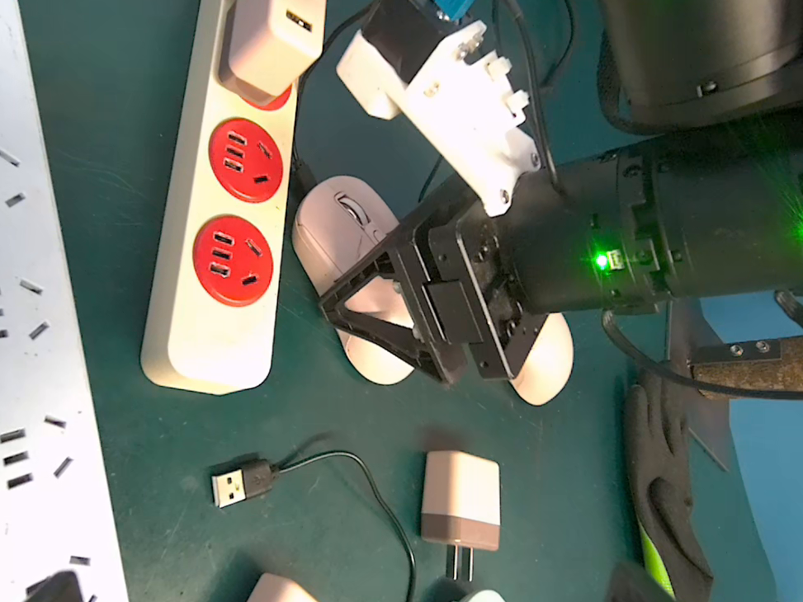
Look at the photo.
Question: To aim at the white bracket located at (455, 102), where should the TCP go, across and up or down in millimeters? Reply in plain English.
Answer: 41 millimetres to the right and 45 millimetres up to line up with the white bracket located at (455, 102).

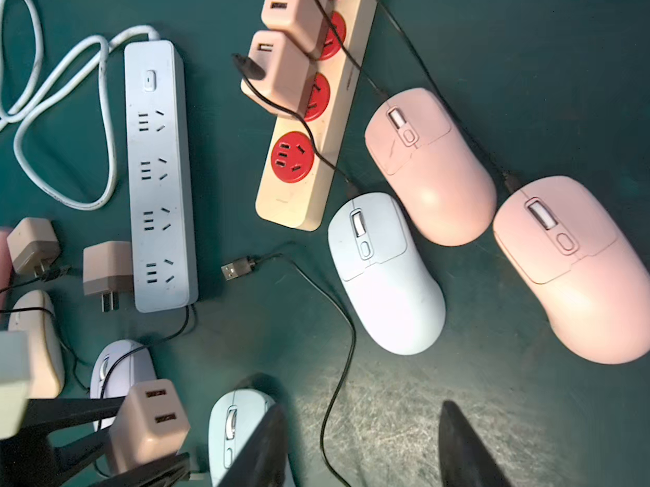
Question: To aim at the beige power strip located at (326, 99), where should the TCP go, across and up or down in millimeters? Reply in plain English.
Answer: 28 millimetres to the left and 53 millimetres up to line up with the beige power strip located at (326, 99).

